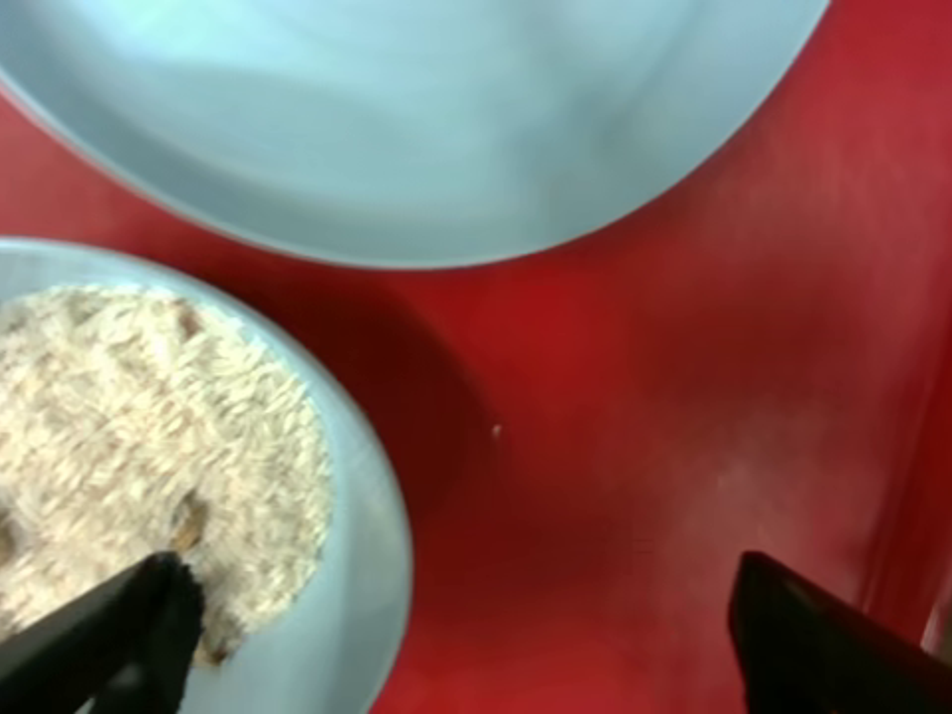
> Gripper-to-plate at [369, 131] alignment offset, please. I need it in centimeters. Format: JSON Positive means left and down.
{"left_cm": 2.0, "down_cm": -5.5}
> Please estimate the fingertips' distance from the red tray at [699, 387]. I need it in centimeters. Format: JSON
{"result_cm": 10.9}
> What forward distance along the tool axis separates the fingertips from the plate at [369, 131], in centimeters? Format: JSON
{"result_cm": 7.5}
